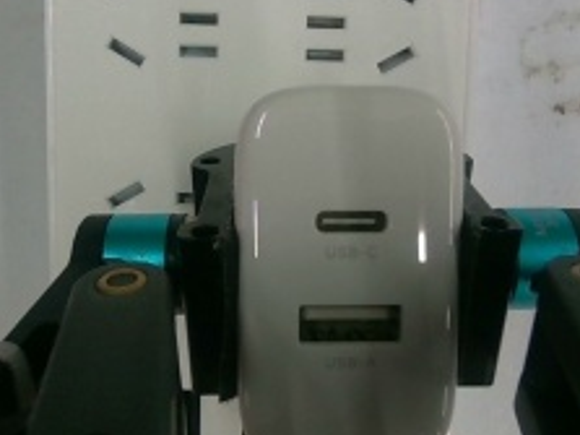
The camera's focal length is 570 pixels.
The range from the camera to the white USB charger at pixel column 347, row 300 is 74 mm.
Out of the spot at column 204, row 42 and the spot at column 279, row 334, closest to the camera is the spot at column 279, row 334.
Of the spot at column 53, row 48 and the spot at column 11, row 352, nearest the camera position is the spot at column 11, row 352.
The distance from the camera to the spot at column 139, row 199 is 116 mm.
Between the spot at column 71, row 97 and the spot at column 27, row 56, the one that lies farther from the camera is the spot at column 27, row 56.
